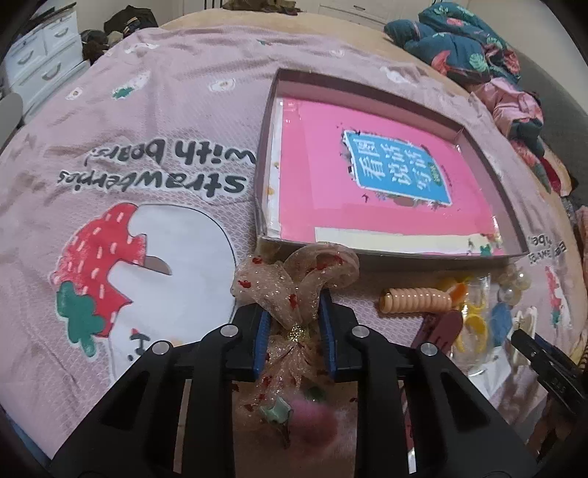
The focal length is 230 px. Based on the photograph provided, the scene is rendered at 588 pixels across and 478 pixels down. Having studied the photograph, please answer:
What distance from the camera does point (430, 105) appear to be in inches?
12.71

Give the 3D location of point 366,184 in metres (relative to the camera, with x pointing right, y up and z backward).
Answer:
(0.065, 0.045, -0.190)

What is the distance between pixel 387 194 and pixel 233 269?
0.475 ft

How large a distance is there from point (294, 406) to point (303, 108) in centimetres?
27.1

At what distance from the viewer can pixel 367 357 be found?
62 mm

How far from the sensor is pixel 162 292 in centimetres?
11.8

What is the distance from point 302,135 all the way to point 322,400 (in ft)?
0.701

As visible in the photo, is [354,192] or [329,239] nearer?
[329,239]

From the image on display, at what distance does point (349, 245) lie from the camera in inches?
6.22

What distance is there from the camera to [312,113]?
232 millimetres

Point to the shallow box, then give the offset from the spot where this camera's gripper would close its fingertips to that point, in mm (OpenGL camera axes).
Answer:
[263, 176], offset (-18, 70, -4)

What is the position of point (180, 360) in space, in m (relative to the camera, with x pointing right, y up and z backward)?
(-0.040, -0.044, -0.063)

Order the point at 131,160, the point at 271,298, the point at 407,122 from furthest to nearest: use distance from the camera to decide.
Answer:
the point at 407,122 → the point at 131,160 → the point at 271,298

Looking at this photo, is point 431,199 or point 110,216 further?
point 431,199

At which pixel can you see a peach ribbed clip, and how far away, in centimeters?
[415, 300], 13.4 centimeters

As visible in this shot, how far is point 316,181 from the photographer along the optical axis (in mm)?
181

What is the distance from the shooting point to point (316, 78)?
8.87 inches

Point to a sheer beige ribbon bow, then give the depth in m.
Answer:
[305, 279], 0.109 m

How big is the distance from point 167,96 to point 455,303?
1.163ft

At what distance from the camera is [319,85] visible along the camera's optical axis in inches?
9.13
